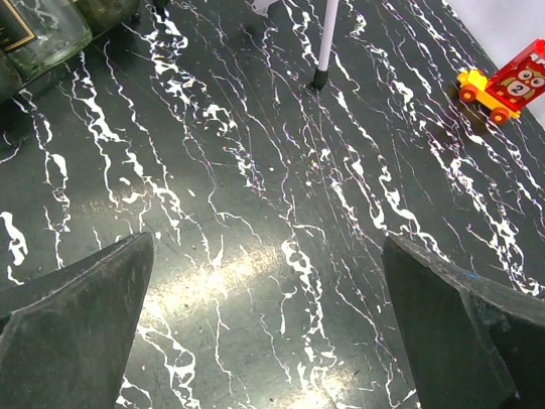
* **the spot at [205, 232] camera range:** 41.4 cm.
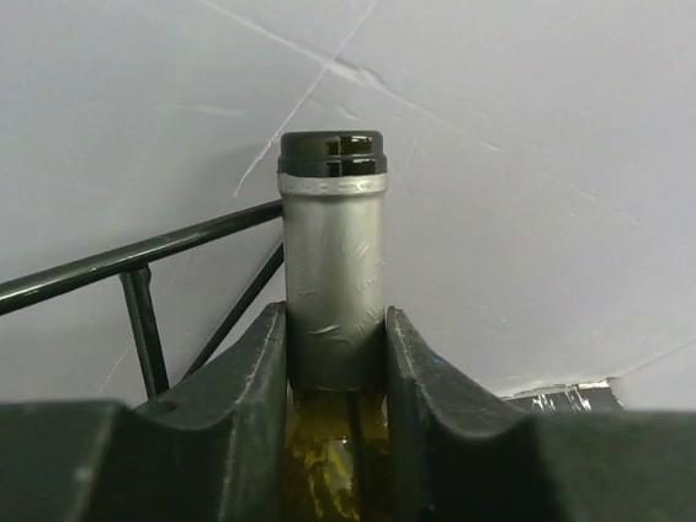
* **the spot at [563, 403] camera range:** 61.4 cm.
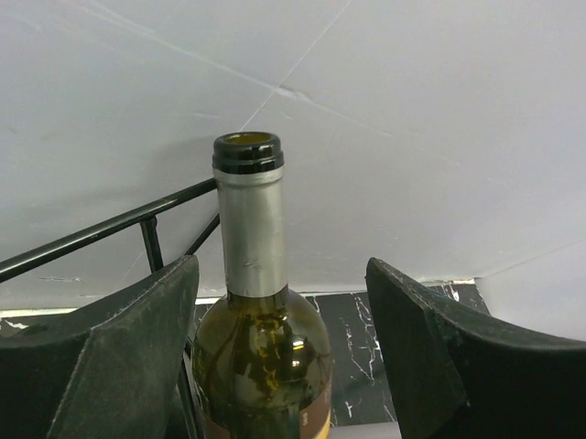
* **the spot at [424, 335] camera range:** 8.8 cm.
